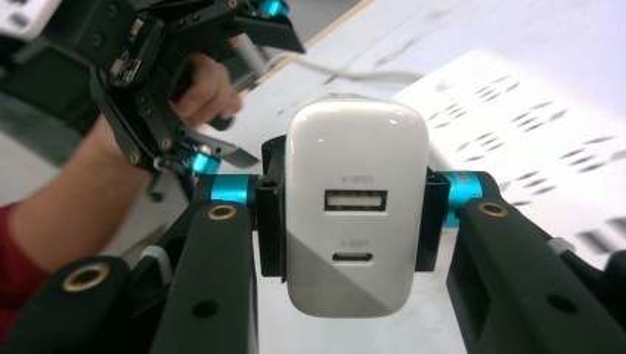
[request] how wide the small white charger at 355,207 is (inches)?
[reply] approximately 1.4 inches
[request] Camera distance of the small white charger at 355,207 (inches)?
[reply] approximately 3.3 inches
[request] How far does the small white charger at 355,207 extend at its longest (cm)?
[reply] approximately 6.0 centimeters
